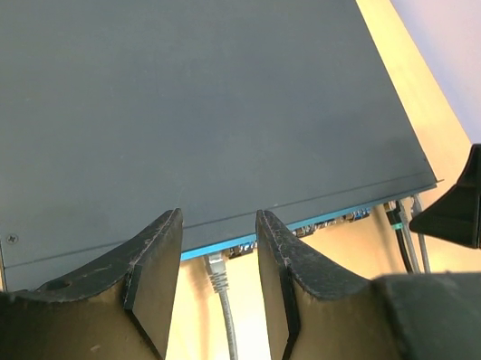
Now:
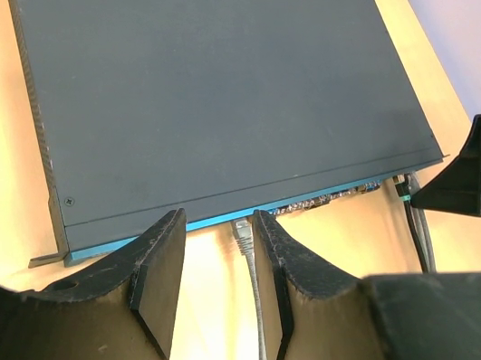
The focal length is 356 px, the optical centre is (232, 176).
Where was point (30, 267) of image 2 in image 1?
out of view
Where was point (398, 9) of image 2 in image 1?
[382, 12]
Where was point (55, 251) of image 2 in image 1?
hidden
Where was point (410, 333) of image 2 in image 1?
on the gripper
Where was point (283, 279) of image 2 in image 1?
on the gripper
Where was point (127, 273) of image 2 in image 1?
on the gripper
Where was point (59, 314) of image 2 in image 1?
on the gripper
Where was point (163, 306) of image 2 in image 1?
on the gripper
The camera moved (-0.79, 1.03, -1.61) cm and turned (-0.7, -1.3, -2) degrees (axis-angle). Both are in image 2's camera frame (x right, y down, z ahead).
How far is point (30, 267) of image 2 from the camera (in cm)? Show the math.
In image 1: out of view, so can't triangulate
Estimated depth ≈ 22.9 cm
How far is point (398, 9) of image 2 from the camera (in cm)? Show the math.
In image 1: (382, 12)
Lens distortion: small
Corrected for the turn = (382, 12) rotated by (0.7, 1.3, 2) degrees = (398, 11)
Parallax in y = 11 - 9 = 2 px, too small to triangulate
Estimated depth ≈ 61.9 cm
